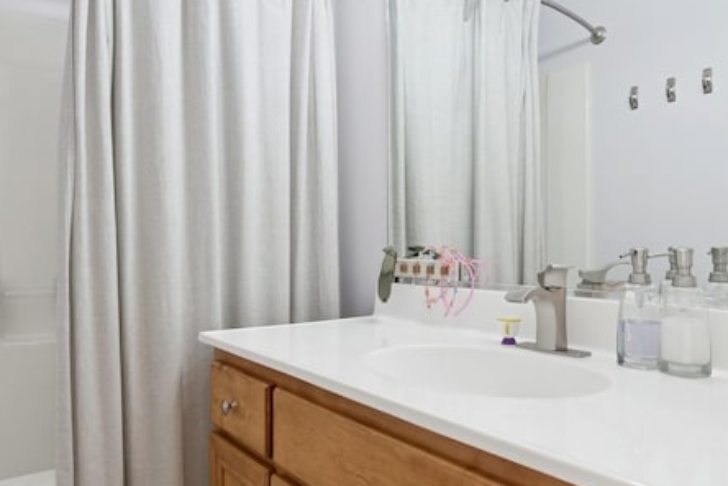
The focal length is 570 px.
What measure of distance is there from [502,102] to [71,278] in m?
1.08

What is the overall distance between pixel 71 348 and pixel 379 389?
0.79 meters

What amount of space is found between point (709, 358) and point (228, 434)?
910 mm

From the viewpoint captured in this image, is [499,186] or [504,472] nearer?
[504,472]

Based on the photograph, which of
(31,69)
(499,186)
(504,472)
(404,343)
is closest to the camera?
(504,472)

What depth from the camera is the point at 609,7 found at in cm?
119

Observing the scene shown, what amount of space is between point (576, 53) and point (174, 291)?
1.04 m

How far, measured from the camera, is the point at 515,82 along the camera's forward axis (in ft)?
4.52

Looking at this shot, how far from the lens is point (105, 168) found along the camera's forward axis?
49.9 inches

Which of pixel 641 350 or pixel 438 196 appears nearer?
pixel 641 350

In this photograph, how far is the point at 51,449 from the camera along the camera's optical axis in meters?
1.99

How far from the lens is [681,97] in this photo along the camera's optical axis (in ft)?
3.49

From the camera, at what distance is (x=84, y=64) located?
1.26 meters

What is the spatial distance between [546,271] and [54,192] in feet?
5.56

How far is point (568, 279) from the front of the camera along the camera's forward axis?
1.21m

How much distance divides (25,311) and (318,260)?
1.09m

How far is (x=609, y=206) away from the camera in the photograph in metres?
1.18

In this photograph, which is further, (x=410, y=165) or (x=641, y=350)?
(x=410, y=165)

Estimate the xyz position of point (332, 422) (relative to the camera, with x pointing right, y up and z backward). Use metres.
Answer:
(-0.05, -0.28, -0.89)

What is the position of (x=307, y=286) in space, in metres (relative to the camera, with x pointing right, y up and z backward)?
(-0.16, -0.12, -1.61)

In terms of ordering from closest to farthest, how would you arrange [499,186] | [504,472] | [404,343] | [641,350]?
[504,472]
[641,350]
[404,343]
[499,186]

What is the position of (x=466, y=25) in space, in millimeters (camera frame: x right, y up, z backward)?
(262, 559, -1510)

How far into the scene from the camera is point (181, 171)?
1377mm
